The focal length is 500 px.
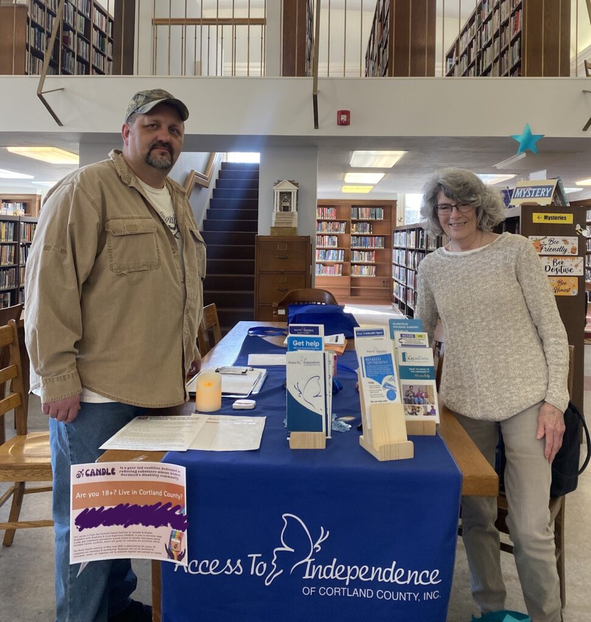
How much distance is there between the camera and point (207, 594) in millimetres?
1109

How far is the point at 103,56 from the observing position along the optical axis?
7680 millimetres

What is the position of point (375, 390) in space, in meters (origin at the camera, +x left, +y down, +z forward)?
(-0.18, 0.18, 1.15)

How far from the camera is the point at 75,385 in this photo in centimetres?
124

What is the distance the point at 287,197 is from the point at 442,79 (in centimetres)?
178

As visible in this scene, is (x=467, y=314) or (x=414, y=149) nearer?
(x=467, y=314)

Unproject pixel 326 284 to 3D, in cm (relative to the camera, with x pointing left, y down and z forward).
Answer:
(-70, -59, 1113)

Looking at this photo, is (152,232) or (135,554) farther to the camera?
(152,232)

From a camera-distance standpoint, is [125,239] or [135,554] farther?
[125,239]

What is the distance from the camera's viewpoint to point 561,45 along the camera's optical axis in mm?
4859

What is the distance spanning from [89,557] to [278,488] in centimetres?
46

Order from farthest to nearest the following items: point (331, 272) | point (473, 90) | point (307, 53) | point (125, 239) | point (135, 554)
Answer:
point (331, 272) → point (307, 53) → point (473, 90) → point (125, 239) → point (135, 554)

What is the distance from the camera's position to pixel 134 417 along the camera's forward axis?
1394mm

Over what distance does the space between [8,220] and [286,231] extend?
3.76m

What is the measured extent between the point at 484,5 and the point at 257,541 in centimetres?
844

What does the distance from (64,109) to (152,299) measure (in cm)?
414

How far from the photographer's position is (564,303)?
3.17 metres

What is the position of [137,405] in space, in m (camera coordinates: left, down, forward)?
(0.42, 0.25, 1.31)

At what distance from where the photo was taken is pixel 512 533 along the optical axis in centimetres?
143

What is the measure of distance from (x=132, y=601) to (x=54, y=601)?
0.38 metres

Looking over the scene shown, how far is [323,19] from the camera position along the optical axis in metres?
10.7

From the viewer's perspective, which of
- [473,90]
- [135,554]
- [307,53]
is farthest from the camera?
[307,53]

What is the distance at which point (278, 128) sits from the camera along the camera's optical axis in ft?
14.9
